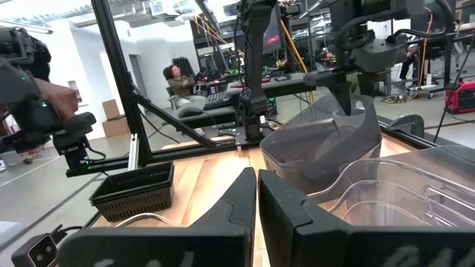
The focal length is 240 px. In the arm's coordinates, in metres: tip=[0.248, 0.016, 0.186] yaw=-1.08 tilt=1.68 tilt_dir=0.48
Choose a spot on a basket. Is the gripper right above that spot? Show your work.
Basket: pixel (134, 192)
Going straight down, the gripper lands: below the picture
Gap right in the picture ≈ -0.242 m
Gap up in the picture ≈ 0.329 m
Picture right, in the arm's axes = (cos(yaw), sin(yaw)) = (cos(-1.08), sin(-1.08)) = (0.471, -0.882)
Picture up, in the arm's axes = (-sin(yaw), cos(yaw)) = (0.882, 0.471)
Move = gap right × picture right + gap up × picture up = -0.242 × (0.471, -0.882) + 0.329 × (0.882, 0.471) = (0.176, 0.368) m
Goal = tip + move = (0.248, 0.016) + (0.176, 0.368) = (0.424, 0.384) m
Distance to move = √(0.176² + 0.368²) = 0.408 m
Lined up (within 0.02 m)? 0.408 ≥ 0.02, so no
